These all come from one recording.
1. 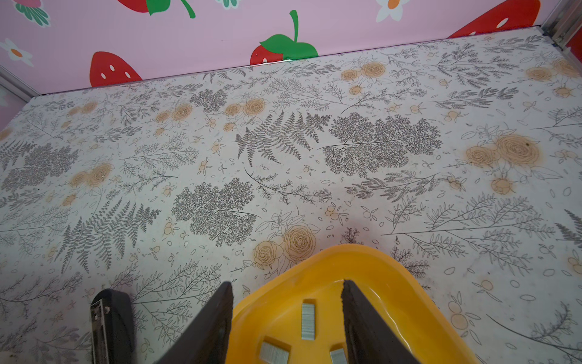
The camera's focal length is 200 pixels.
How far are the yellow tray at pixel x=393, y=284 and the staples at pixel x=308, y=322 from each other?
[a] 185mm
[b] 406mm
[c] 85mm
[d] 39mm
[c]
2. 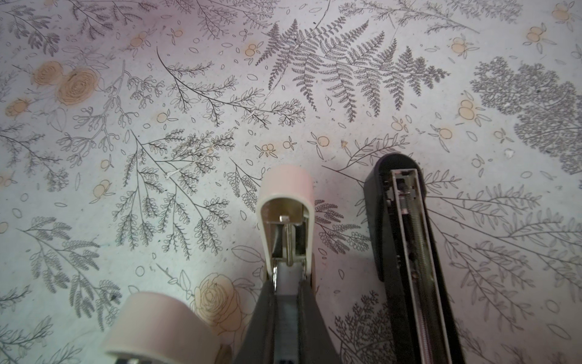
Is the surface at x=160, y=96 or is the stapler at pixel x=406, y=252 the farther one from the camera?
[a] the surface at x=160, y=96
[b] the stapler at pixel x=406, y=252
[a]
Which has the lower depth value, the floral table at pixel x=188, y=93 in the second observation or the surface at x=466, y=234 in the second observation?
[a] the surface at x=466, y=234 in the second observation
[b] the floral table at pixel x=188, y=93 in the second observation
[a]
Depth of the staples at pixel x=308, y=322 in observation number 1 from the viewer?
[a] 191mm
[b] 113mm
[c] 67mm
[a]
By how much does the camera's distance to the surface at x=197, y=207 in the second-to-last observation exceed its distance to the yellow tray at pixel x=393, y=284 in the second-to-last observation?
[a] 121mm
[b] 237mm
[a]
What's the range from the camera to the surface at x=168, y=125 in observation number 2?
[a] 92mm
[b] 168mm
[b]
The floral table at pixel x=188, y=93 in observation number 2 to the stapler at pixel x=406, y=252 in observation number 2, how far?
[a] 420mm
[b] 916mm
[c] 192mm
[c]
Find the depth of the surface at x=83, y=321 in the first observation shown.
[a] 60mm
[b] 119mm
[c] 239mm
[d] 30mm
[c]
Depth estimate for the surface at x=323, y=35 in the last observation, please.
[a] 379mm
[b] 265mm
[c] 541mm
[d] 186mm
[d]
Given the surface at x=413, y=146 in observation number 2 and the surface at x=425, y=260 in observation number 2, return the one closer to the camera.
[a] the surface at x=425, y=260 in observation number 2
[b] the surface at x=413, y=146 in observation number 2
[a]
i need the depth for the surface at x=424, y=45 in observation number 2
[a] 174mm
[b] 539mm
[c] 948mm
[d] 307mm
[a]
